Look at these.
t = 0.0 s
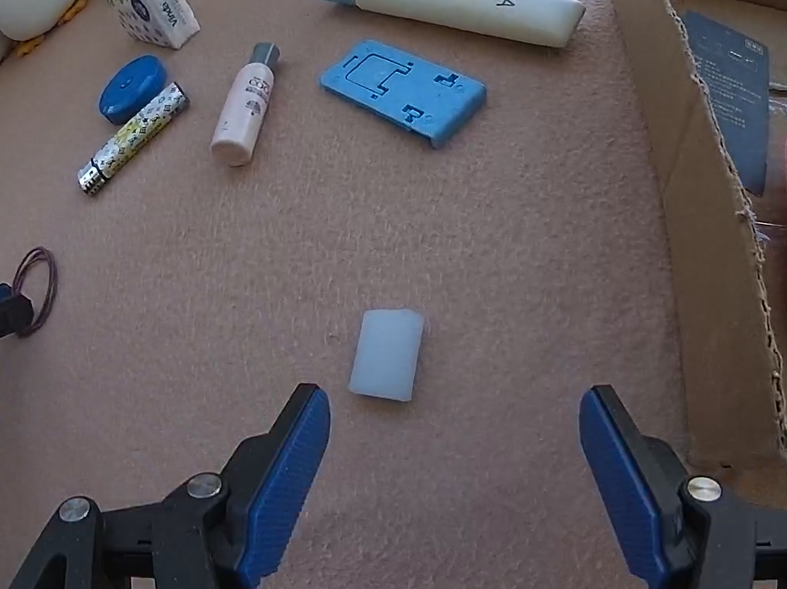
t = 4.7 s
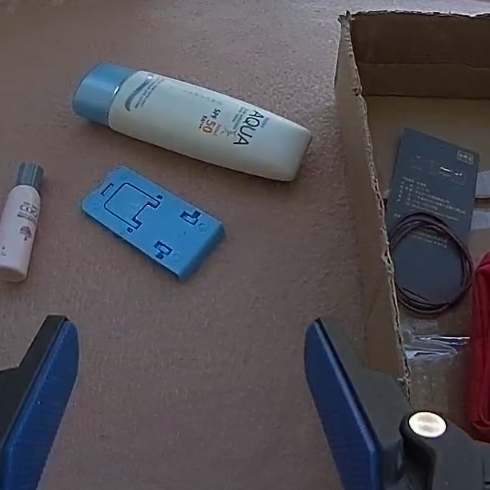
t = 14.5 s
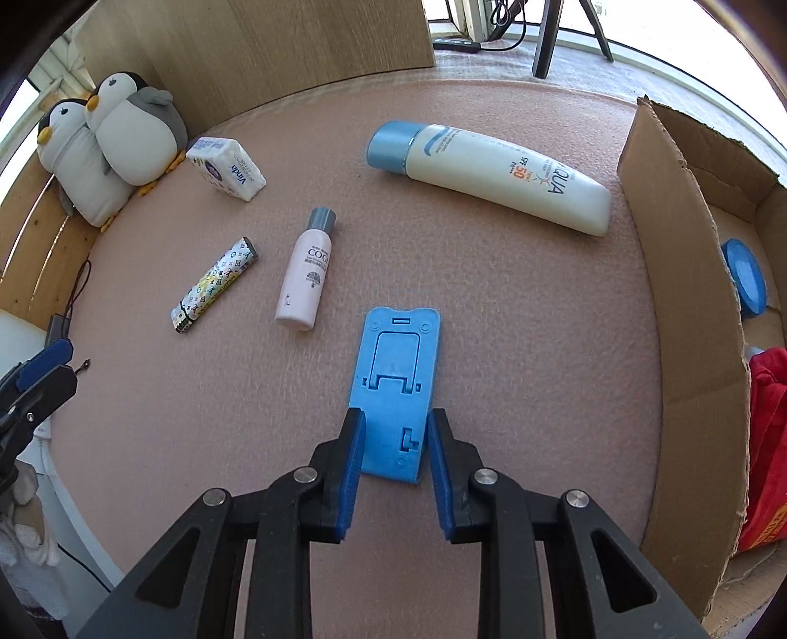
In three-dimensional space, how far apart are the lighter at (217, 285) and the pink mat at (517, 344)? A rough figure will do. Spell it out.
one hundred eighty millimetres
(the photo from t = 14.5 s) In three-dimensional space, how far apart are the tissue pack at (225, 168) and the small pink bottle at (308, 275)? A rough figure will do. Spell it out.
one hundred twenty-four millimetres
